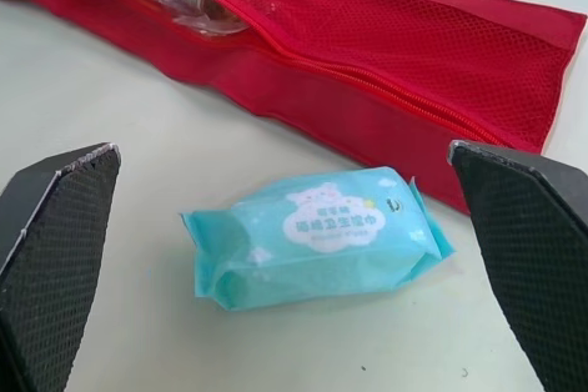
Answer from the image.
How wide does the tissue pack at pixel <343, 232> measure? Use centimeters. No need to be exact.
Looks like 5cm.
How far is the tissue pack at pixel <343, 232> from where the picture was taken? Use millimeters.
Estimated at 192mm.
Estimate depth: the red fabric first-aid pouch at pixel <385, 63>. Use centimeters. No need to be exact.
I'd say 27cm.
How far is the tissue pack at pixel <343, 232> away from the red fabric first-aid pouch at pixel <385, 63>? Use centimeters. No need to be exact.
About 12cm apart.
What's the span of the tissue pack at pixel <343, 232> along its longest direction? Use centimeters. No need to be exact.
That's around 10cm.
